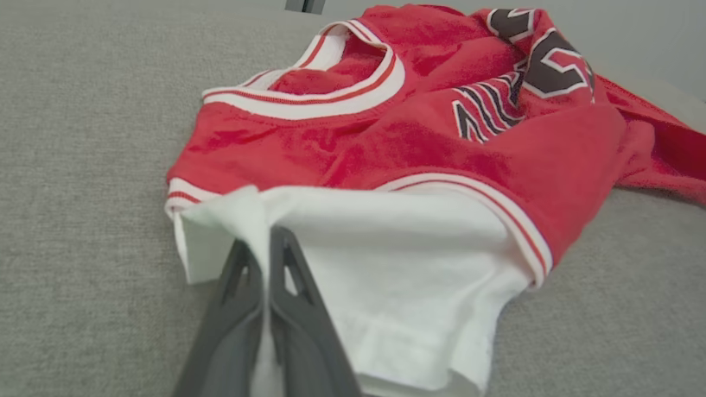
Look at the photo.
**Question:** The spot at (364,183) — depth, in cm? Leave out the unit.
**Answer:** 17.8

**Question:** What's the distance from my viewpoint to the spot at (418,335), in cm? Leave out the unit.
**Answer:** 14.5

**Question:** The spot at (364,183) from the spot at (418,335), distance, in cm? Leave out the unit.
**Answer:** 6.4

